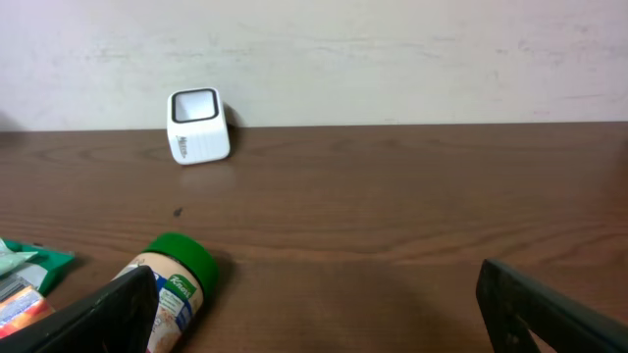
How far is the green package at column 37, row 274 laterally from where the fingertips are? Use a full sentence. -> Centering the tool tip on the green package at column 37, row 274 calls for a sideways translation of 25.9 centimetres to the left.
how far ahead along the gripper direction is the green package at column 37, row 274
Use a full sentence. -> The along-axis distance from the fingertips to the green package at column 37, row 274 works out to 15.8 centimetres.
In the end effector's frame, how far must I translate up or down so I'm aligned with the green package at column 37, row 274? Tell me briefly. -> Move the gripper 13.7 centimetres down.
